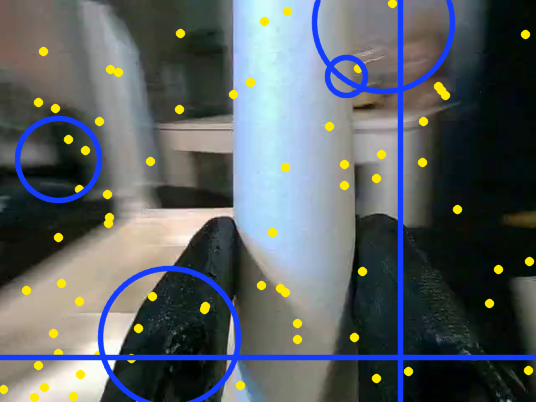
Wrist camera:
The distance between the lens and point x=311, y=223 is 0.083 m.
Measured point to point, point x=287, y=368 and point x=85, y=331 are 0.347 m apart.
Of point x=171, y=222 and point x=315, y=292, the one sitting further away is point x=171, y=222.
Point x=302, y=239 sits 0.083 m from the camera.
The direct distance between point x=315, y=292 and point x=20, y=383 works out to 0.328 m.
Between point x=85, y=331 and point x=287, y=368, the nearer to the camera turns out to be point x=287, y=368.
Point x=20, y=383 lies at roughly 0.283 m from the camera.
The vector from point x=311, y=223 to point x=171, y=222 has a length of 0.581 m.
